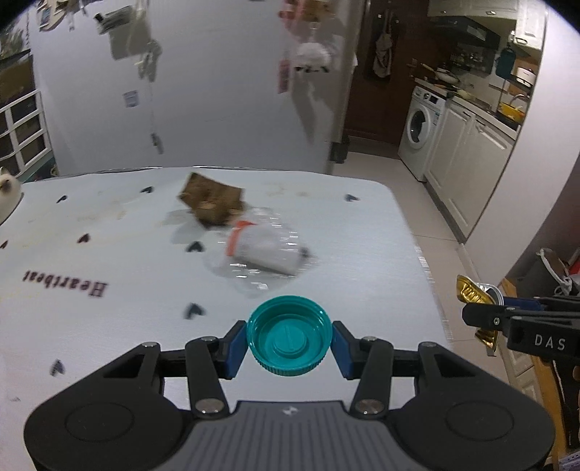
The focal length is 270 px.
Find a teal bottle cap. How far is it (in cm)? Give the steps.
Pixel: (289, 340)
Edges: (289, 295), (289, 376)
Span in the image = 376 - 295 = 81 px
Real span: about 4.3 cm
Distance from the camera = focal length * real span / span in the image = 270 * 4.3 / 81 = 14.3 cm
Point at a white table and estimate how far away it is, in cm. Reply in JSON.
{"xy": [108, 261], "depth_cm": 36.2}
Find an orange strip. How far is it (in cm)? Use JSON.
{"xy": [233, 238], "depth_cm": 36.0}
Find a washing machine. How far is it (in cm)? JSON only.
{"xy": [420, 133], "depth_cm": 203.9}
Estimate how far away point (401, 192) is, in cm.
205.6
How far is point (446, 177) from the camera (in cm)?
177.7
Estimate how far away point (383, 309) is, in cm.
34.6
